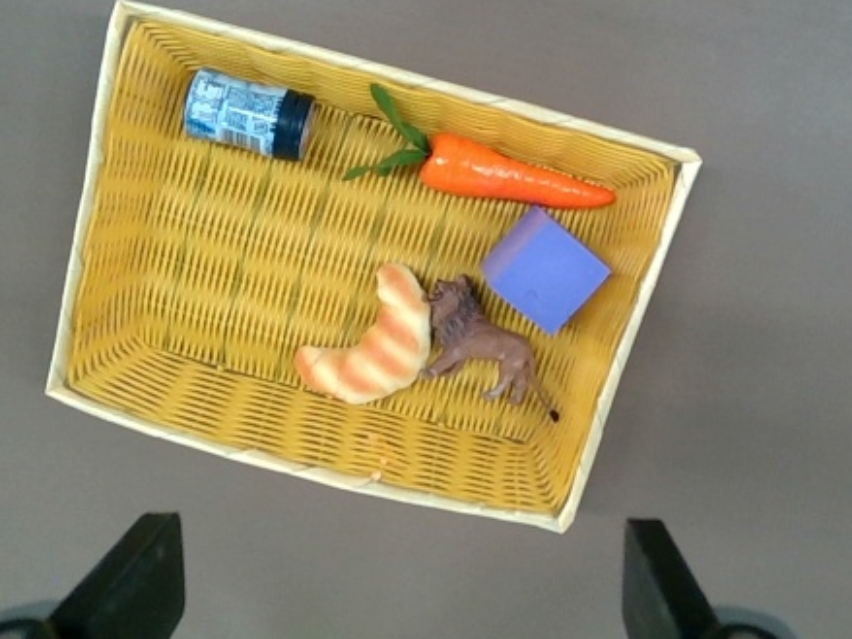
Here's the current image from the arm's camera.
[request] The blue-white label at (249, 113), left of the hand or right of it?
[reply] left
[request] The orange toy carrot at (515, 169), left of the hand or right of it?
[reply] right
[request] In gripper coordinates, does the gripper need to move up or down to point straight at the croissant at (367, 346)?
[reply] down
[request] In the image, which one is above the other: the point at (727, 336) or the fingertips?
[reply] the point at (727, 336)
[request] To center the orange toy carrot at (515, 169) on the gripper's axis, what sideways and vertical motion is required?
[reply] 5.2 centimeters to the right, then 8.1 centimeters up
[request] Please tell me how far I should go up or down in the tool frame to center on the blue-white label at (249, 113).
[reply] 11.7 centimeters up
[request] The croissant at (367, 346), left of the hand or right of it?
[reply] left
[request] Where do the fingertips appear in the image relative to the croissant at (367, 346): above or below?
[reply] below
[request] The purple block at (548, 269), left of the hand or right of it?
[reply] right
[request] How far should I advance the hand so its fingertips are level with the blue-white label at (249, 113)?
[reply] around 34.4 centimeters
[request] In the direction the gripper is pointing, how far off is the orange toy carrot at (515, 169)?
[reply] around 37.4 centimeters
